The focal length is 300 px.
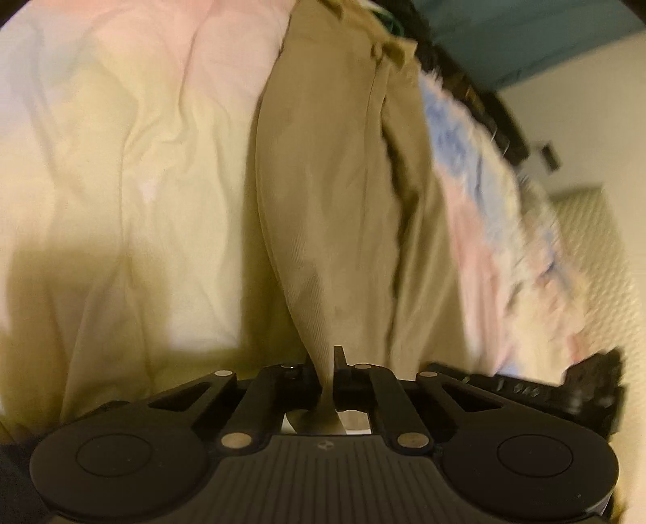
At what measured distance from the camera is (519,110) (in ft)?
4.581

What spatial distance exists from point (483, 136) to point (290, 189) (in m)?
0.709

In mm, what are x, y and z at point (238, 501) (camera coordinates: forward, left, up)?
(44, 17, -41)

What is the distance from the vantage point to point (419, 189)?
11.43 inches

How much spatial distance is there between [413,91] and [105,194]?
41.8cm

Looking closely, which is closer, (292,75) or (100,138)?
(100,138)

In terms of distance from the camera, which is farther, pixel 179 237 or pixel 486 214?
pixel 486 214

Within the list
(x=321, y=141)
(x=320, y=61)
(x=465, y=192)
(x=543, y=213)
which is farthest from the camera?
(x=543, y=213)

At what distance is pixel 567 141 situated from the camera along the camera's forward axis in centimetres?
118.2

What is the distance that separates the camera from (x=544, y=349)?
0.596m

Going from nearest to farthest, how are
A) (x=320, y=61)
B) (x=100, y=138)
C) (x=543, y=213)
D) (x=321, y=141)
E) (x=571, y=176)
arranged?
(x=100, y=138)
(x=321, y=141)
(x=320, y=61)
(x=543, y=213)
(x=571, y=176)

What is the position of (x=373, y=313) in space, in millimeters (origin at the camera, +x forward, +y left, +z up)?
(215, -32, -23)

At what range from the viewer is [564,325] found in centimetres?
82.5

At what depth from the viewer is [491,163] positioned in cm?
61.1

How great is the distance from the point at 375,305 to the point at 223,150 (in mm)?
149

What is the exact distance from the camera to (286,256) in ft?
0.554

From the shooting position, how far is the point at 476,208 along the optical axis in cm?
46.8

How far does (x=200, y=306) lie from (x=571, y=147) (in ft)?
6.324

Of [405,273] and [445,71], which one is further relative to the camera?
[445,71]

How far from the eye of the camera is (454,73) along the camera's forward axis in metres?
1.254

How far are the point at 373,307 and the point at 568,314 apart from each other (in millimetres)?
1068

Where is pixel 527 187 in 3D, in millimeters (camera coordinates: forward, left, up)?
(889, -722, 343)

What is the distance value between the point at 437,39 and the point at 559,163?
3.121ft
